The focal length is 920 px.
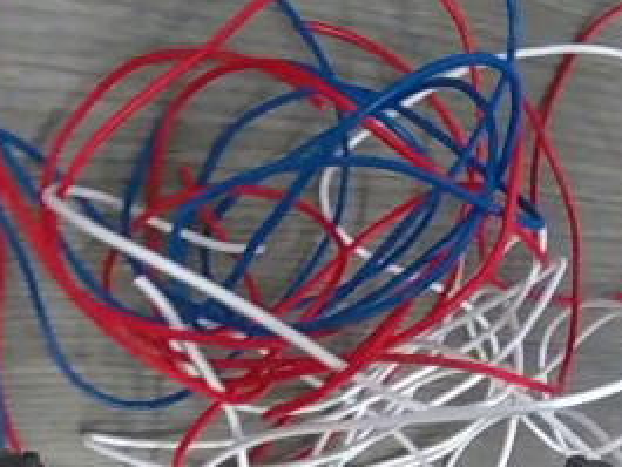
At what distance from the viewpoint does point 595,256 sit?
259 mm

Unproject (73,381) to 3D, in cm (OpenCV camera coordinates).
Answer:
(-5.2, 3.2, 19.9)

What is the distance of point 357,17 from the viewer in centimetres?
22.0

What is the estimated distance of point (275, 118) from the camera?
215 mm

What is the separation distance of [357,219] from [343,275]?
0.014 m

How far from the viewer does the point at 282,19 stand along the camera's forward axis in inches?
8.37

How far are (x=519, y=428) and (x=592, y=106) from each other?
90 mm

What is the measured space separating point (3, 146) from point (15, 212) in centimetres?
1.8

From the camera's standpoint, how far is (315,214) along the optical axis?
8.41 inches

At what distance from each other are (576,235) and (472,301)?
0.108 ft

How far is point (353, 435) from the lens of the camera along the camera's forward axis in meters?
0.227

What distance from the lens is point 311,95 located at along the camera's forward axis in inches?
8.41

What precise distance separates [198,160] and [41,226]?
0.041 meters

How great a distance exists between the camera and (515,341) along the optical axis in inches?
9.60

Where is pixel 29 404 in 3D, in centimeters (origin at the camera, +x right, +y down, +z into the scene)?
(-6.1, 3.7, 19.7)

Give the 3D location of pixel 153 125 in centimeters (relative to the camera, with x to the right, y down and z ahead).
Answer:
(-3.4, -2.3, 20.3)

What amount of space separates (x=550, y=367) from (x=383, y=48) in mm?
100

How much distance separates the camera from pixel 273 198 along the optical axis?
211 mm
